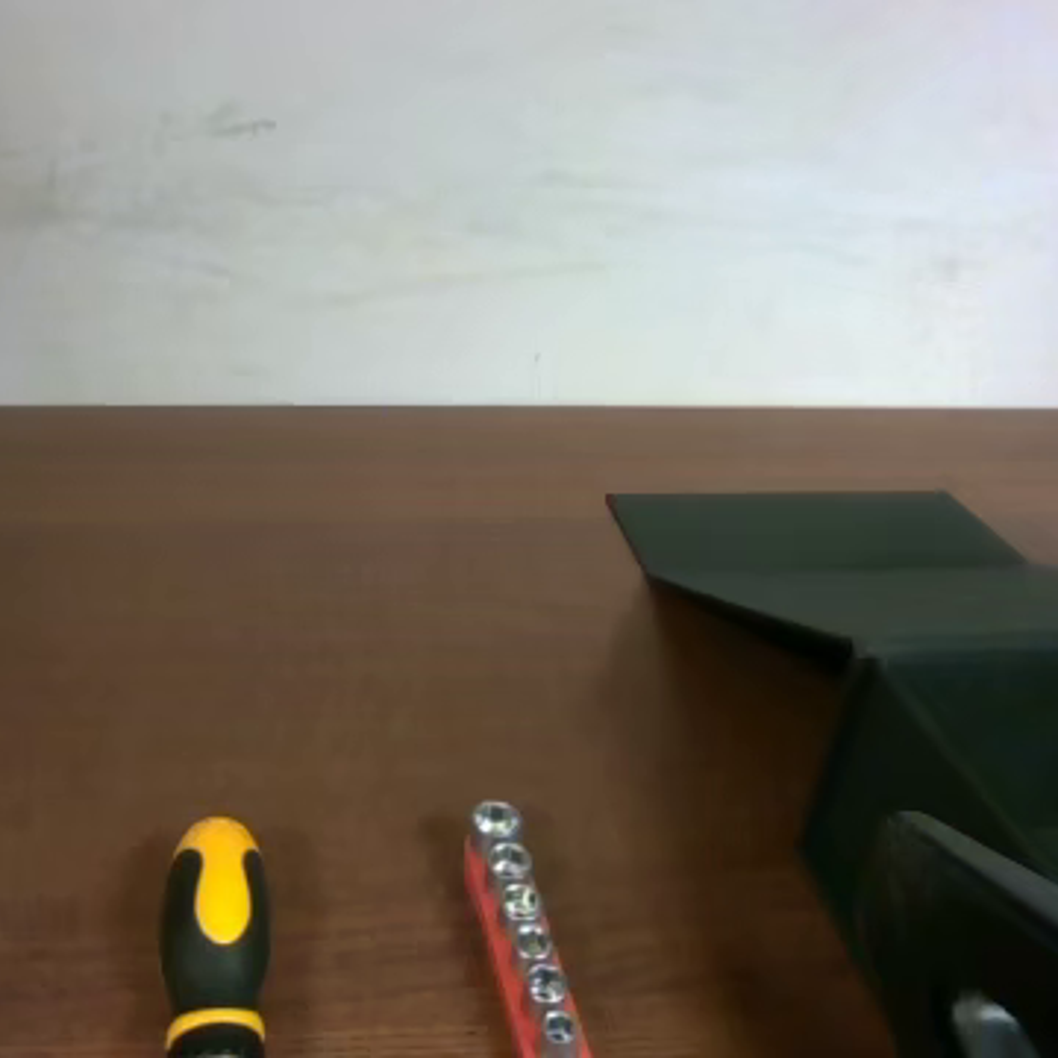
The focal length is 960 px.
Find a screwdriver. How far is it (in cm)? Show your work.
Position in the image: (218, 886)
Endpoints: (163, 937), (268, 937)
Size in the image = 268 - 163 = 105 px
Real size ~ 2.8 cm
Distance = focal length * real size / size in the image = 960 * 2.8 / 105 = 25.6 cm
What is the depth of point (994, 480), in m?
0.573
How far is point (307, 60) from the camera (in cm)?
51.5
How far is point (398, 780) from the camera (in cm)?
33.9
